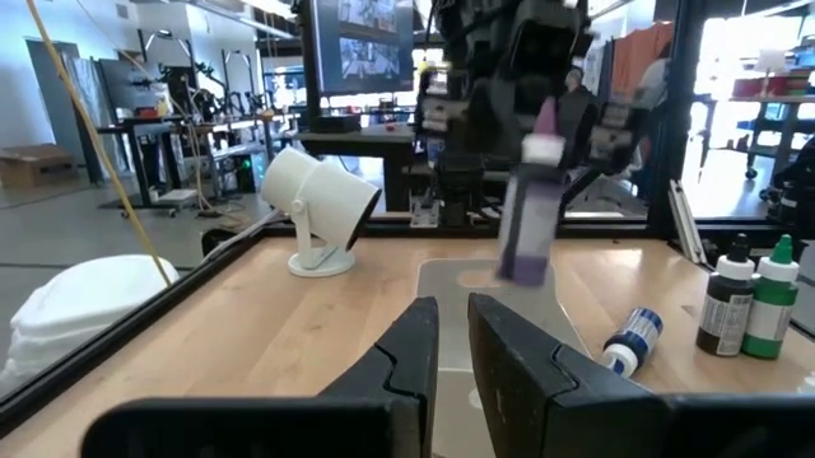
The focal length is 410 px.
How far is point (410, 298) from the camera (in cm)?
54.3
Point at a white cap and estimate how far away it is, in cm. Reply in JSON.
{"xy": [618, 358], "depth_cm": 36.8}
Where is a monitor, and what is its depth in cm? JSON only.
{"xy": [363, 27], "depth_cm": 134.8}
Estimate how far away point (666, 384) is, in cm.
36.8
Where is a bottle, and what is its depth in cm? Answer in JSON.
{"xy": [777, 288], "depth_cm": 37.5}
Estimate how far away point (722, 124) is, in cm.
360.2
